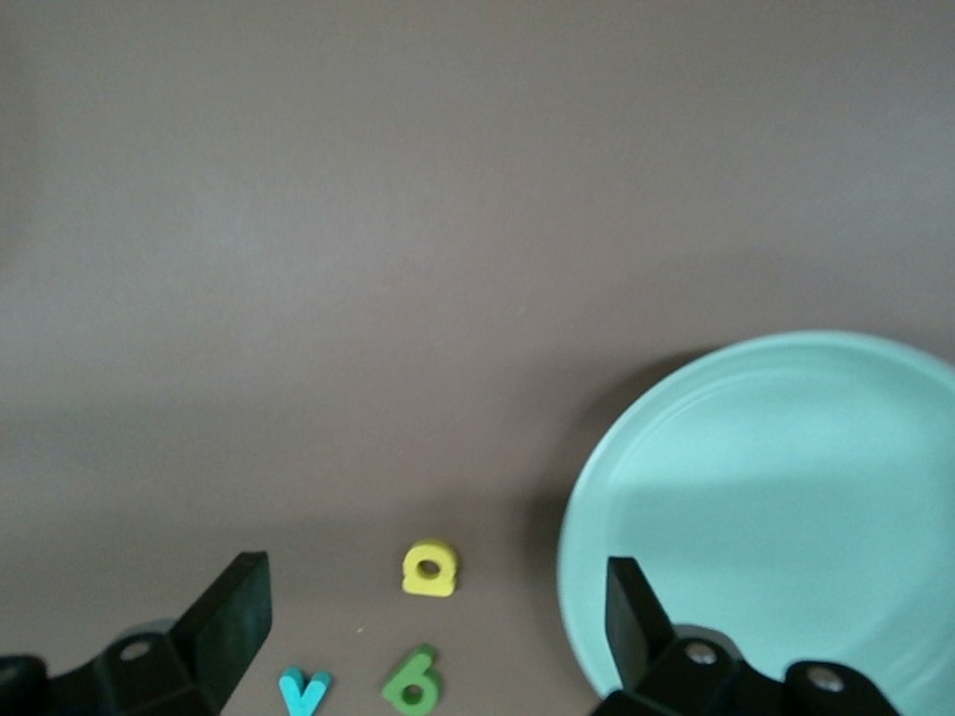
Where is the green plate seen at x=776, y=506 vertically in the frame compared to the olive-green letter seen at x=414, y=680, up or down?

Up.

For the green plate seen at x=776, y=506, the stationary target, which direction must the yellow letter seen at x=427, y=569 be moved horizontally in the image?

Right.

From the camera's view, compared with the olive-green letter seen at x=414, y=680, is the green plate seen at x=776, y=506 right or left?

Right.

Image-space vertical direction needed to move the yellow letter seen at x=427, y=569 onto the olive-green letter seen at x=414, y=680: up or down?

Down.

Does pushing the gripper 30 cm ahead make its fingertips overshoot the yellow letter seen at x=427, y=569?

Yes.

